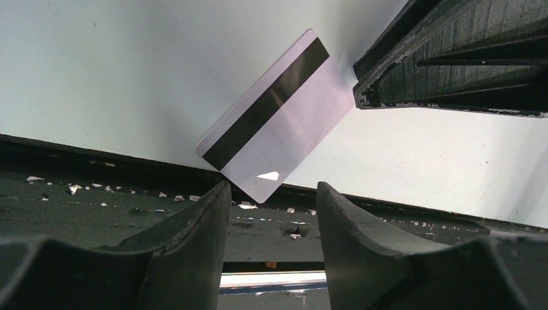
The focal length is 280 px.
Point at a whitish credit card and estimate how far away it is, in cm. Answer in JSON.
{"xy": [278, 116], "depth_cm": 14.9}
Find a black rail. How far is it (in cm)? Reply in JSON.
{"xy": [97, 194], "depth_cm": 12.2}
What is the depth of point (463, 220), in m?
0.29
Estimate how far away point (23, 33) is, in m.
0.10
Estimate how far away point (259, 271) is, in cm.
18.3
